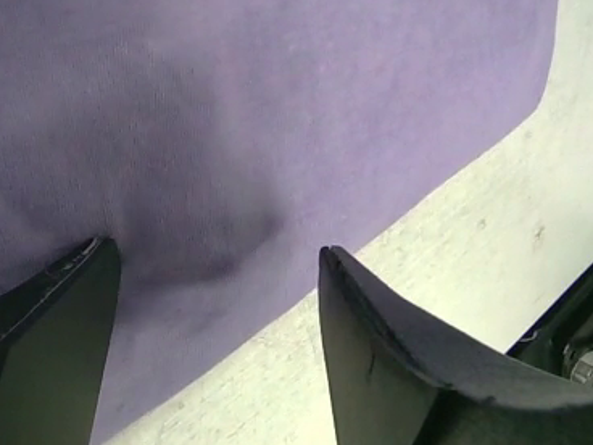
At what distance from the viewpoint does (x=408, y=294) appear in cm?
24.7

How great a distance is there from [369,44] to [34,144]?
0.337 feet

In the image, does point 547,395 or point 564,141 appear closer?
point 547,395

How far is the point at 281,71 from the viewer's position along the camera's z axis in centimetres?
16.6

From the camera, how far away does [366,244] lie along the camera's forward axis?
21.9cm

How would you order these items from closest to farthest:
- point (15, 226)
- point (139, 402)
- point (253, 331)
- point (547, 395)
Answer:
point (547, 395) < point (15, 226) < point (139, 402) < point (253, 331)

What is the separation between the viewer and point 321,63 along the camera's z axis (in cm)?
17.5

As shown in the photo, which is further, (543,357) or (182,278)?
(543,357)

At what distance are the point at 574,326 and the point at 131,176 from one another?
0.300 meters

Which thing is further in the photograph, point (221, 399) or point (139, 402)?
point (221, 399)

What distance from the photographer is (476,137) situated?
242 millimetres

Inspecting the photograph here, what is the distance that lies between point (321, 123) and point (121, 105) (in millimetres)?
65

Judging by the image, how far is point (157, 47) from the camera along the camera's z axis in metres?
0.139

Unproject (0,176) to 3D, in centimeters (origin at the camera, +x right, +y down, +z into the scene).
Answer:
(-6.0, -0.9, 12.4)

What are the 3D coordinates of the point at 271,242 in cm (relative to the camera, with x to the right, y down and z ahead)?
(-0.8, 0.6, 18.7)

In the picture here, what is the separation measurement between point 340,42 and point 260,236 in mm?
59

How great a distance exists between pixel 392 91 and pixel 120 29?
96 millimetres

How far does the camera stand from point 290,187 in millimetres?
184

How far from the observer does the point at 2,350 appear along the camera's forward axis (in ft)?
0.267

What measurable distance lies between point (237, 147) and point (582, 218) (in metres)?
0.236

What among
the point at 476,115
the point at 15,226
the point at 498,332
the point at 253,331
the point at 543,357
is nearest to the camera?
the point at 15,226

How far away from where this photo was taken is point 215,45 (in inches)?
5.88

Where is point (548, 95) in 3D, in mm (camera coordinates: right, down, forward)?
(103, -52, 267)
